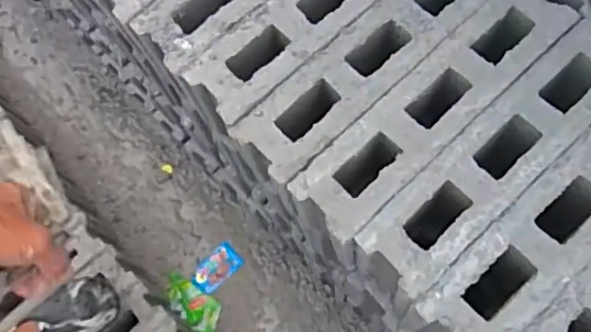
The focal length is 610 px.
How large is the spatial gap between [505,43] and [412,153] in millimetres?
184

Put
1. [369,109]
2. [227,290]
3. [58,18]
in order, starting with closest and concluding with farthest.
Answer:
[369,109] → [227,290] → [58,18]

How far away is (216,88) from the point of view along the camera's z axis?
0.749m

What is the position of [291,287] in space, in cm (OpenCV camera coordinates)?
(-0.9, 29.4, 148.5)

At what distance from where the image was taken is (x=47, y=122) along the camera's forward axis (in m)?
1.685

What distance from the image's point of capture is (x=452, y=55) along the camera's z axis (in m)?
0.743

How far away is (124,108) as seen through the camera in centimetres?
167.9

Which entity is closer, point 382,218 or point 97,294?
point 382,218

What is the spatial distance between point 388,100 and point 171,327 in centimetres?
71.3

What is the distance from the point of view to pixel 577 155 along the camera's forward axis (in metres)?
0.692

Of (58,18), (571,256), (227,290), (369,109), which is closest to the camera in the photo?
(571,256)

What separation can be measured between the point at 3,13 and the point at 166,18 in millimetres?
1273

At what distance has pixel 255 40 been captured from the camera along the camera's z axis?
30.28 inches

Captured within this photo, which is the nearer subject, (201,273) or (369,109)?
(369,109)

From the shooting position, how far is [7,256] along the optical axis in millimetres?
473

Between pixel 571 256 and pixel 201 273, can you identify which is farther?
pixel 201 273

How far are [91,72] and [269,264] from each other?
2.441 feet

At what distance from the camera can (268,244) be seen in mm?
1513

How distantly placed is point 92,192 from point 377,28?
3.447 ft

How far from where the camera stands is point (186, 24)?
2.566 ft

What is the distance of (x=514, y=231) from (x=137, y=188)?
44.01 inches

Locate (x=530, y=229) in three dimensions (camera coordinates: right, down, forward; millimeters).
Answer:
(259, 70, 669)

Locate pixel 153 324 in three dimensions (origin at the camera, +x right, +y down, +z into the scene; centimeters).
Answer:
(-27.8, 31.1, 120.9)
